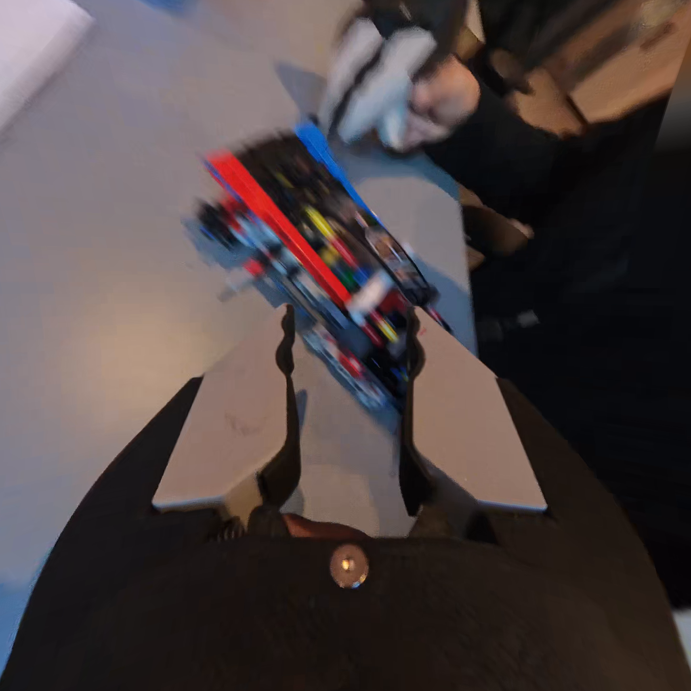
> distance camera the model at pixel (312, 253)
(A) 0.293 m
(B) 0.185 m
(B)
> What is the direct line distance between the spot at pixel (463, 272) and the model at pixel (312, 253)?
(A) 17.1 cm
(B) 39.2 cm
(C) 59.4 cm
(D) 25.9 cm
(D)
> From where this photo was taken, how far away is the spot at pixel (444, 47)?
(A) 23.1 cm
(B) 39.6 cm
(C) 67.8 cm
(A)
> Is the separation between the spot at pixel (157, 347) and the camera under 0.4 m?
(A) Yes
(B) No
(A)
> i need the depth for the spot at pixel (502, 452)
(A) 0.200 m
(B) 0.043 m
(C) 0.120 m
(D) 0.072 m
(D)
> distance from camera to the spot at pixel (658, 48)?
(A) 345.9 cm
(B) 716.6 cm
(A)
